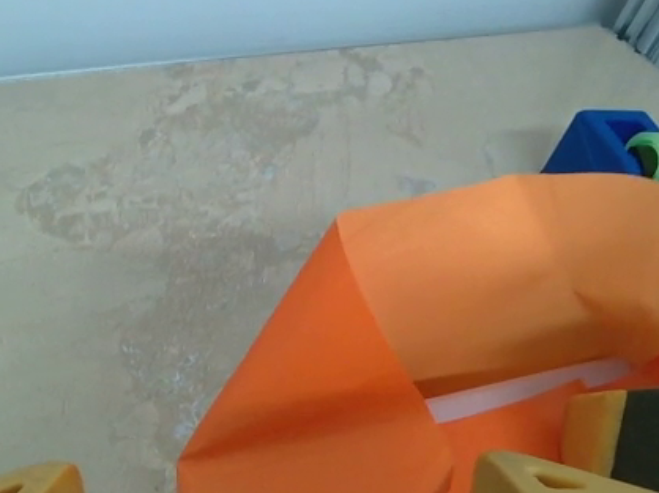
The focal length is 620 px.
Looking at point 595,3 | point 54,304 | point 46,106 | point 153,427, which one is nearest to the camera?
point 153,427

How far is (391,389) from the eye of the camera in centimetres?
14.5

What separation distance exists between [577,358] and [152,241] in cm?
27.4

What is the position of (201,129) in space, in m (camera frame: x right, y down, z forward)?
(-0.101, -0.091, 0.477)

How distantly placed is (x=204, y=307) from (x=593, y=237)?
0.785 ft

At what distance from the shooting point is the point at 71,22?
53.5 centimetres

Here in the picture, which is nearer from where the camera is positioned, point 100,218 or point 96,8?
point 100,218

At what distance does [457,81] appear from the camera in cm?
60.2

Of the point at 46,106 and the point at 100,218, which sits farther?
the point at 46,106

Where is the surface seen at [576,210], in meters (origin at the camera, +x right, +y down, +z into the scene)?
(0.068, -0.010, 0.177)

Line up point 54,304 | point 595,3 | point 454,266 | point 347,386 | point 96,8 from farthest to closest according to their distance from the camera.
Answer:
point 595,3 → point 96,8 → point 54,304 → point 454,266 → point 347,386

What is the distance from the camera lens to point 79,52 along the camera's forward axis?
557 millimetres

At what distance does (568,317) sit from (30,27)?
0.517 meters

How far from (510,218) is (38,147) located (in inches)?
14.65

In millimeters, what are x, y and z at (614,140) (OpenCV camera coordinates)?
(197, -73, 449)

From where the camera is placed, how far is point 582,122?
46.8 cm

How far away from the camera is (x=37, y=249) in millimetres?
367

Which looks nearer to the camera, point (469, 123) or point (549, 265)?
point (549, 265)

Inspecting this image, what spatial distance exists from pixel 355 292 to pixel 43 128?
1.283 ft

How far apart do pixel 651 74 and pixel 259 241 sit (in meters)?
0.511

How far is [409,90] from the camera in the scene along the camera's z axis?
574mm

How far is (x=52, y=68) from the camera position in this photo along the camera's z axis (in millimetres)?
557

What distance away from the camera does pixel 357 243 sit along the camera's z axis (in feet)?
0.476
